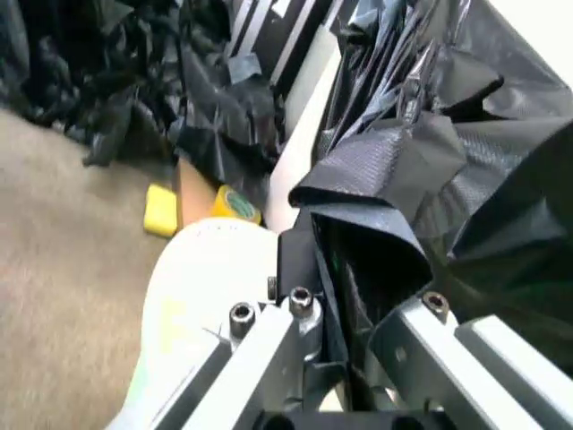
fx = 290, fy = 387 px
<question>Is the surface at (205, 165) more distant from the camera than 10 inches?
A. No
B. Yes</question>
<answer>B. Yes</answer>
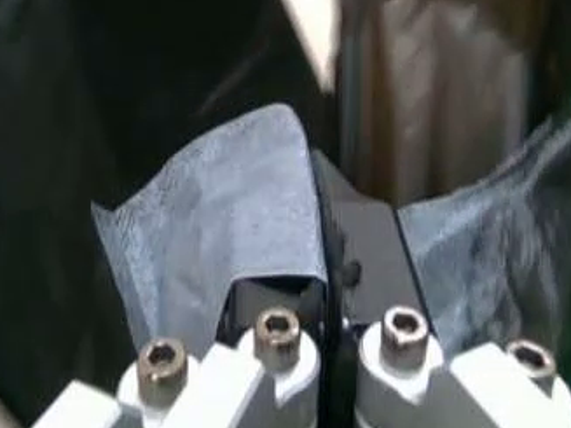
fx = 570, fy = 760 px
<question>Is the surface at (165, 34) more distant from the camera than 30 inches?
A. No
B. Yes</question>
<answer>A. No</answer>
